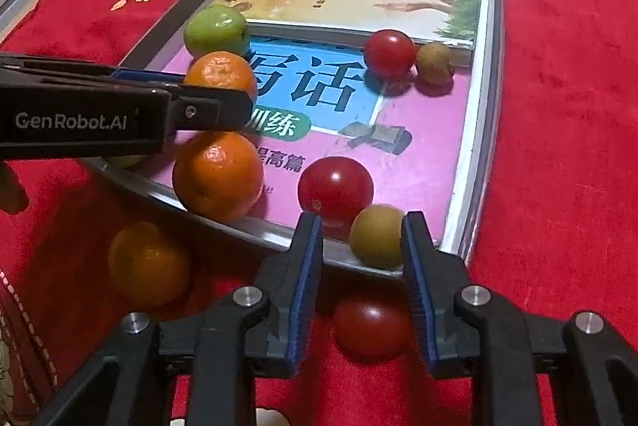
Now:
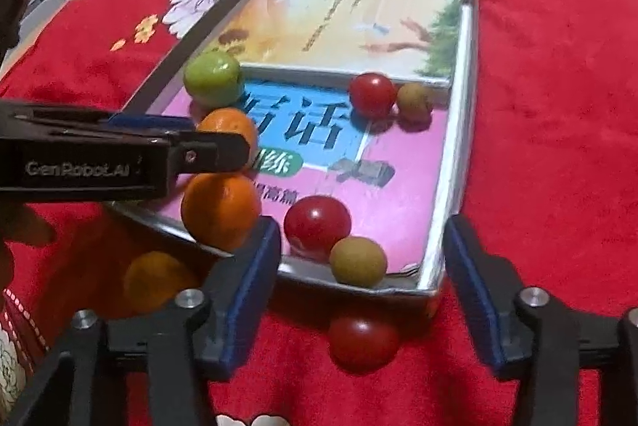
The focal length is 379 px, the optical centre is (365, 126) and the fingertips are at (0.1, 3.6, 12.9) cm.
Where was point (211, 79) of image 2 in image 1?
[214, 34]
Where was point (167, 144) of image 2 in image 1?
[167, 96]
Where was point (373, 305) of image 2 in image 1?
[384, 288]
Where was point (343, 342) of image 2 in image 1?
[351, 329]
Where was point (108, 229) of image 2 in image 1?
[97, 195]
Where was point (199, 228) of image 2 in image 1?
[191, 196]
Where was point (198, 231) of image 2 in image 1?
[189, 199]
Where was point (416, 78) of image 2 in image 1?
[437, 38]
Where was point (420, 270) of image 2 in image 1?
[439, 248]
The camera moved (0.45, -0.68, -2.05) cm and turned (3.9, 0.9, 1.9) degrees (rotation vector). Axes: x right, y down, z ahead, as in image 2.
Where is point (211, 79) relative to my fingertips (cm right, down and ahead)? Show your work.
Match in image 1: (214, 34)
Lens distortion: too large to triangulate
Depth by eye: about 24.1 cm
Right of the camera: about -10.5 cm
Down from the camera: about -3.2 cm
From the fingertips = (right, down, depth) - fingertips = (-10.5, -3.2, 24.1) - (0.1, 3.6, 12.9) = (-10.6, -6.8, 11.2) cm
Between the fingers? no
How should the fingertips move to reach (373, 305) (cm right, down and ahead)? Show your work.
Match in image 1: (384, 288)
Lens distortion: too large to triangulate
Depth by eye: about 15.4 cm
Right of the camera: about 0.4 cm
Down from the camera: about 7.9 cm
From the fingertips = (right, down, depth) - fingertips = (0.4, 7.9, 15.4) - (0.1, 3.6, 12.9) = (0.3, 4.3, 2.5) cm
Between the fingers? no
